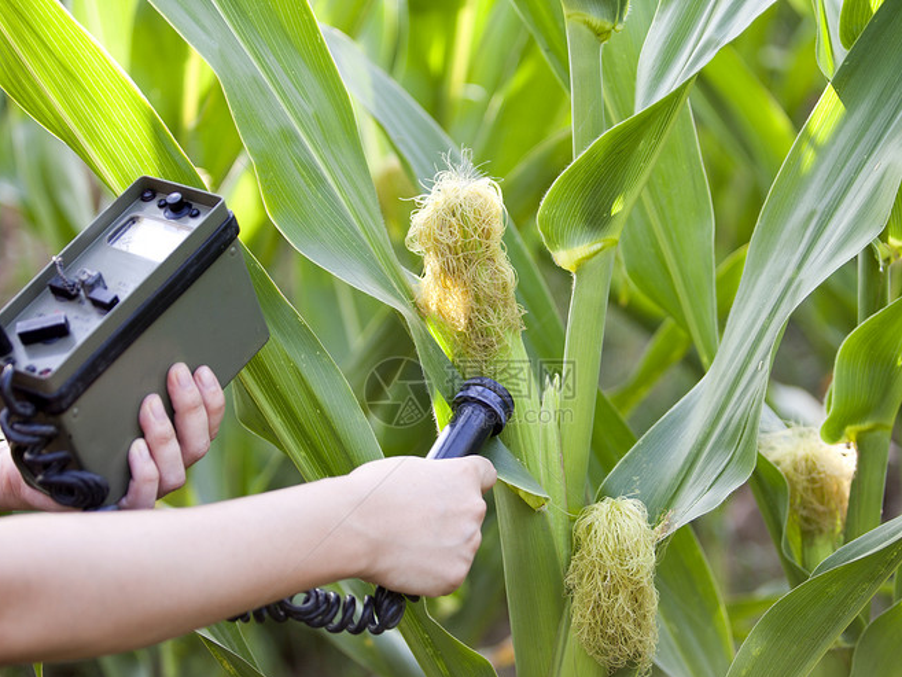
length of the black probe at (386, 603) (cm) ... 18.7
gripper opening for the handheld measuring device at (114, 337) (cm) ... 12.0
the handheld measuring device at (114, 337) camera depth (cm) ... 68.9
